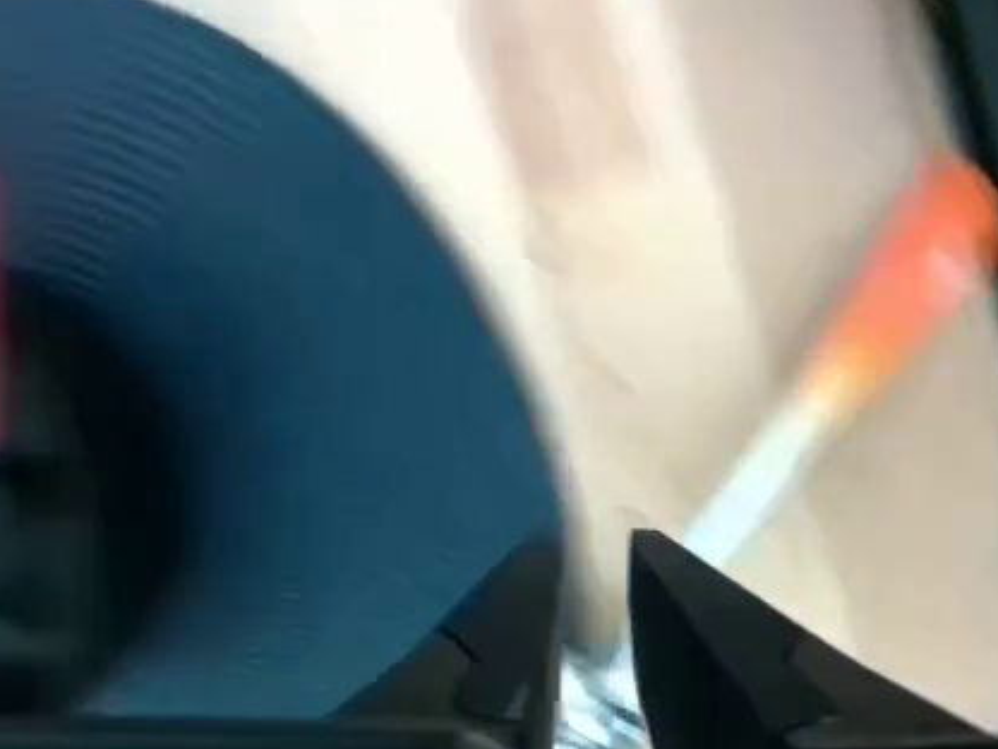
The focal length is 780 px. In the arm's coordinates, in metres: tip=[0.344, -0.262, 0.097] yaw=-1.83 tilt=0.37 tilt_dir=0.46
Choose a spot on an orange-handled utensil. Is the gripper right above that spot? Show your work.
Orange-handled utensil: at (852, 351)
Where the gripper would land: (635, 471)
Error right in the picture ≈ 0.056 m
Error up in the picture ≈ 0.032 m
Picture right, in the arm's axes = (cos(yaw), sin(yaw)) = (cos(-1.83), sin(-1.83)) = (-0.256, -0.967)
Picture up, in the arm's axes = (-sin(yaw), cos(yaw)) = (0.967, -0.256)
Move = error right · picture right + error up · picture up = 0.056 · (-0.256, -0.967) + 0.032 · (0.967, -0.256) = (0.017, -0.062) m
New position = tip + move = (0.344, -0.262) + (0.017, -0.062) = (0.361, -0.324) m
Length of the move = √(0.017² + (-0.062)²) = 0.064 m
Lined up (within 0.02 m)? 0.064 ≥ 0.02, so no
